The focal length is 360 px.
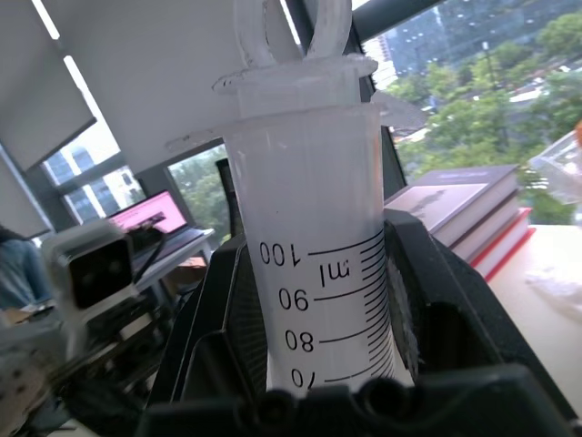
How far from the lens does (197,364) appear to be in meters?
0.061

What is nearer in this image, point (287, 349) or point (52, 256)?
point (287, 349)

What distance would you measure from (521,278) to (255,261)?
0.502 m

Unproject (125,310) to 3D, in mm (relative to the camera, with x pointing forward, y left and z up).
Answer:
(226, 101, -59)

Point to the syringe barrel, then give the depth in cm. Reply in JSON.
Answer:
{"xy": [317, 291], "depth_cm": 7.8}

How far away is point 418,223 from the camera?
83 millimetres

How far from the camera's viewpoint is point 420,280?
0.212 feet

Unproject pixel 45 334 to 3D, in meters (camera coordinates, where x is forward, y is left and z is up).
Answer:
(0.238, 0.161, -0.078)

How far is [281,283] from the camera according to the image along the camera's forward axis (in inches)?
3.12

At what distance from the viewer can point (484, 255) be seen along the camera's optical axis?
0.518m

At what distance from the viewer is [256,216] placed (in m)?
0.078

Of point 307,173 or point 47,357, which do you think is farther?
point 47,357

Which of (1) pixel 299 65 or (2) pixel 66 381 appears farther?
(2) pixel 66 381

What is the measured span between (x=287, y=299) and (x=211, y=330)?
2.2 cm

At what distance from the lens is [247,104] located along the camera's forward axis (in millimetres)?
76

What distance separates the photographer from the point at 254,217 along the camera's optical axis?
79 mm

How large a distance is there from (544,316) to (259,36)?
461 mm

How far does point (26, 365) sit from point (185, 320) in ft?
0.795
